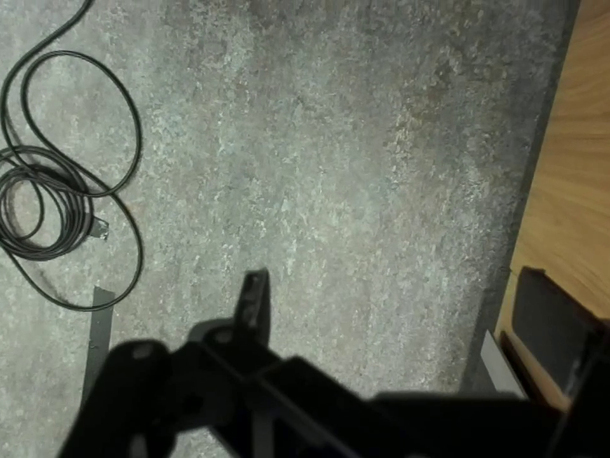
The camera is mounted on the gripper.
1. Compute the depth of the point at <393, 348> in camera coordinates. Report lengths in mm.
948
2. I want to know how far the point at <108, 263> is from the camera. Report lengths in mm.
1019
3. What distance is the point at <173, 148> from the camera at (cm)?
94.1
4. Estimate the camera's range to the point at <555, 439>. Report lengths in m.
0.074
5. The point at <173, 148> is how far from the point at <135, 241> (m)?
0.221
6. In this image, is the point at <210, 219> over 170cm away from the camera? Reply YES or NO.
NO
